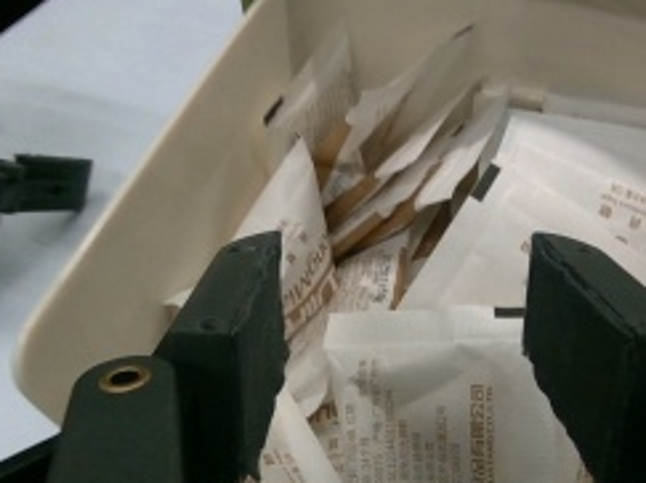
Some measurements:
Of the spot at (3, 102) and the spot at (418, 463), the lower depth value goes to the spot at (418, 463).
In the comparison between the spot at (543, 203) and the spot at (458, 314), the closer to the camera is the spot at (458, 314).
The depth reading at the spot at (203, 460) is 7.1cm.
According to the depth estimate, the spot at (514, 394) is 10.7cm from the camera.
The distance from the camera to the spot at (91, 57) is 36.3cm.
